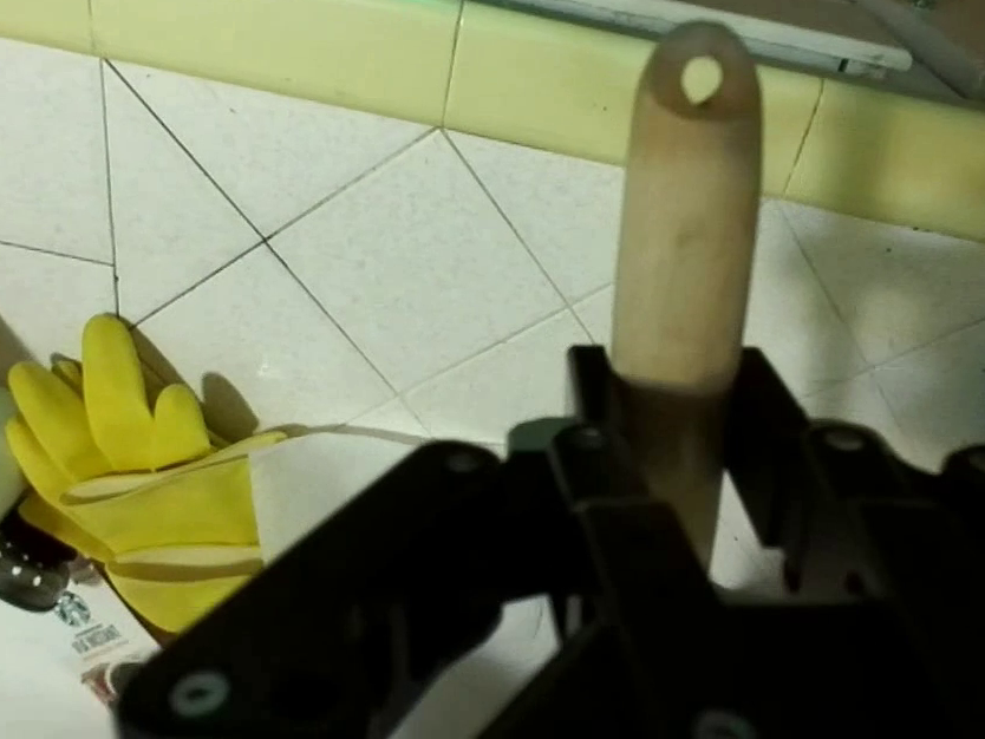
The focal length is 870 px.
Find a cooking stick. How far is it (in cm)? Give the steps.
Location: (693, 138)
Edge pixels: (615, 284), (746, 299)
Apparent size = √((746 − 615)² + (299 − 284)²) = 132 px
Actual size ≈ 2.4 cm
Distance = focal length × actual size ÷ apparent size = 870 × 2.4 ÷ 132 = 15.8 cm
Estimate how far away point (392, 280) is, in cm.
43.2
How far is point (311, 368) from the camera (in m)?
0.465
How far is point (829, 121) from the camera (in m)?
0.367
